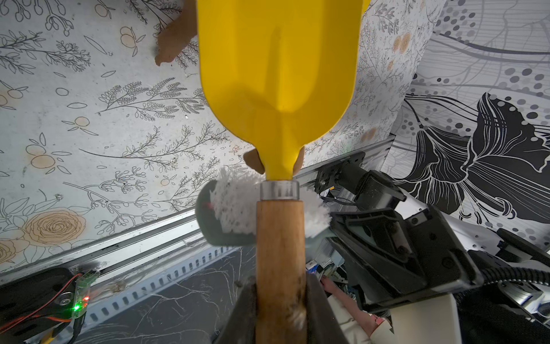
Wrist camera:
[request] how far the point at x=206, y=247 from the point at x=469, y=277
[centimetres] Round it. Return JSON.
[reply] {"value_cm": 32}
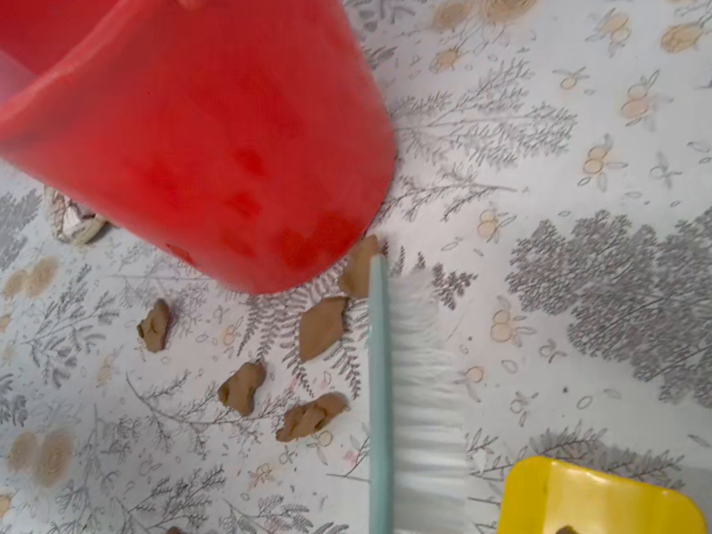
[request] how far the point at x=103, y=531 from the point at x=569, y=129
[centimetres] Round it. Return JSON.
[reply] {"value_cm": 36}
